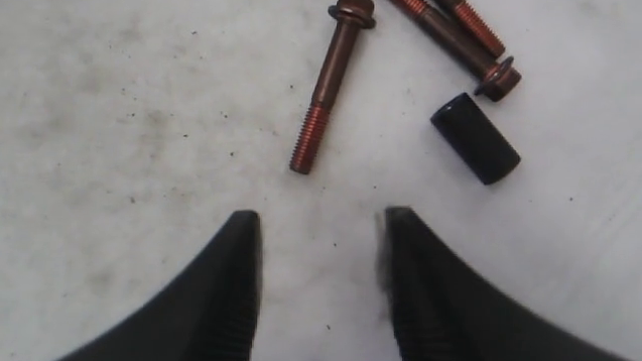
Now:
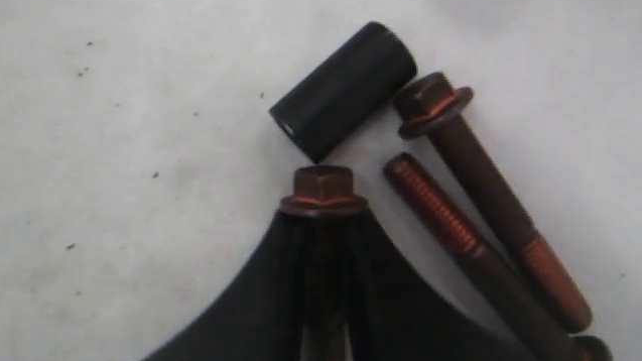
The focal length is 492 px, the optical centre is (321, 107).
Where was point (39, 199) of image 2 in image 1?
[174, 7]
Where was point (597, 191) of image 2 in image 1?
out of view
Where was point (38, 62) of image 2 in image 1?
out of view
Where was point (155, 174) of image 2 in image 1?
out of view
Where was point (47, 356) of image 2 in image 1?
[187, 93]
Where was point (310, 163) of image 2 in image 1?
out of view
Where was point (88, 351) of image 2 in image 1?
[210, 89]
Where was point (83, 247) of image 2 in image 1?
[201, 32]
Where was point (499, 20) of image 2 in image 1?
out of view
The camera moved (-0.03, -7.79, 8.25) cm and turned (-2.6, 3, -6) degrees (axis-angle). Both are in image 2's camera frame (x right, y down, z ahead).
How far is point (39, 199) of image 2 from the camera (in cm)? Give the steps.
Same point in image 1: (174, 7)
Lens distortion: small
With the camera's turn undone = (174, 7) rotated by (2.6, -3, 6) degrees = (157, -35)
Parallax in y = -35 - 199 = -234 px
Pixels from centre = -35 - 107 = -142 px
Depth = (focal length · move down - pixels from centre · move ahead) / parallax = (492 · (-7.79) - (-142) · 8.25) / (-234) = (-3832.68 - (-1171.5)) / (-234) = -2661.18 / (-234) = 11.4 cm
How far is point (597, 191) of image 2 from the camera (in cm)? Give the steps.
Same point in image 1: out of view, so can't triangulate
Estimated depth ≈ 13.3 cm
